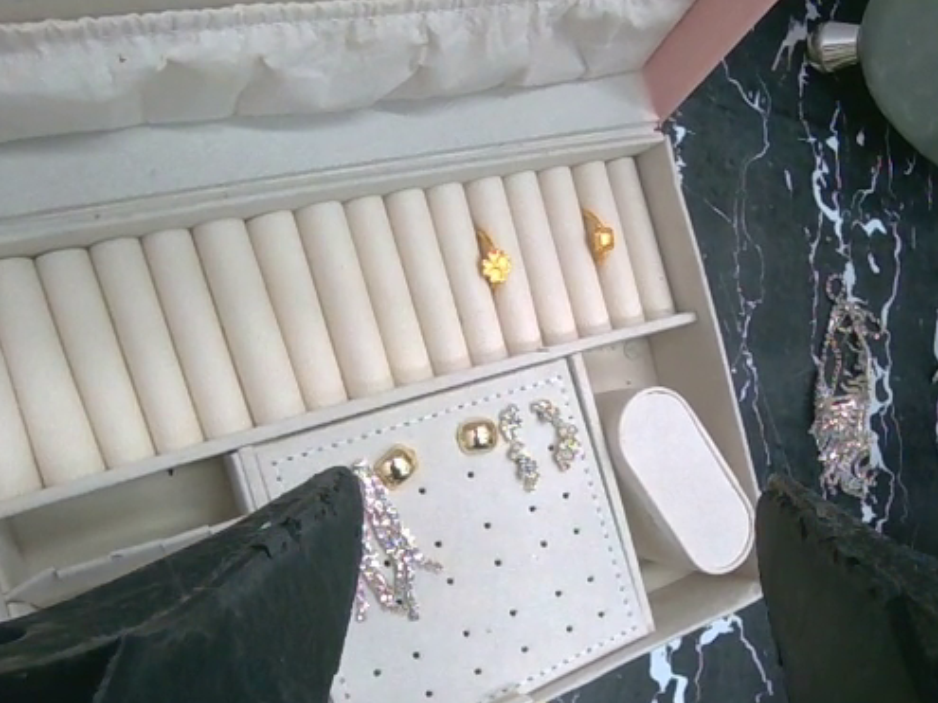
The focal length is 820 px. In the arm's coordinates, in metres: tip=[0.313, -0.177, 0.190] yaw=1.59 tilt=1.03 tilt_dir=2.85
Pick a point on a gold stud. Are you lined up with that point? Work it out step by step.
Gold stud: pixel (396, 467)
Where the gripper would land if lowered straight down: (399, 477)
Error right in the image ≈ -0.001 m
Error up in the image ≈ 0.003 m
Image right, in the arm's axes = (cos(yaw), sin(yaw)) = (cos(1.59), sin(1.59)) = (-0.019, 1.000)
Image up, in the arm's axes = (-sin(yaw), cos(yaw)) = (-1.000, -0.019)
Move = error right · image right + error up · image up = -0.001 · (-0.019, 1.000) + 0.003 · (-1.000, -0.019) = (-0.003, -0.001) m
Target = tip + move = (0.313, -0.177) + (-0.003, -0.001) = (0.310, -0.178) m
Distance to move = √((-0.003)² + (-0.001)²) = 0.003 m
Lined up (within 0.02 m)? 0.003 < 0.02, so yes
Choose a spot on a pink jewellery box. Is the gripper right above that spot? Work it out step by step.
Pink jewellery box: pixel (245, 179)
Where the gripper would land if lowered straight down: (399, 477)
Error right in the image ≈ -0.045 m
Error up in the image ≈ 0.082 m
Image right, in the arm's axes = (cos(yaw), sin(yaw)) = (cos(1.59), sin(1.59)) = (-0.019, 1.000)
Image up, in the arm's axes = (-sin(yaw), cos(yaw)) = (-1.000, -0.019)
Move = error right · image right + error up · image up = -0.045 · (-0.019, 1.000) + 0.082 · (-1.000, -0.019) = (-0.081, -0.047) m
Target = tip + move = (0.313, -0.177) + (-0.081, -0.047) = (0.232, -0.224) m
Distance to move = √((-0.081)² + (-0.047)²) = 0.094 m
Lined up (within 0.02 m)? 0.094 ≥ 0.02, so no
